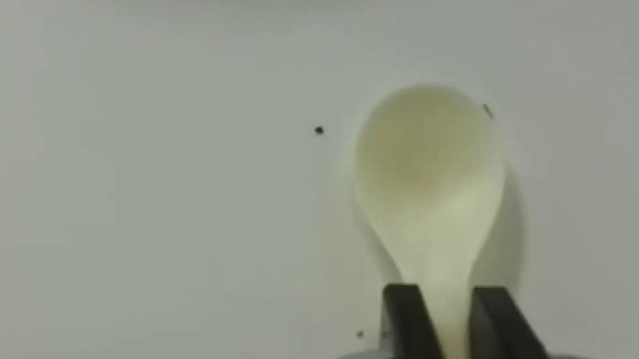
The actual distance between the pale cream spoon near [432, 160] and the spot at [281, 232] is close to 4 centimetres.
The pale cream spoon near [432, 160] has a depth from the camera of 19 centimetres.
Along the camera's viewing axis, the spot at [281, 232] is 19 centimetres out.
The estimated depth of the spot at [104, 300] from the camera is 18 centimetres.
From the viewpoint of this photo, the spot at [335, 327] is 19 centimetres away.
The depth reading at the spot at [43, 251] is 19 centimetres.
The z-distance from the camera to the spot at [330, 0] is 22 centimetres.
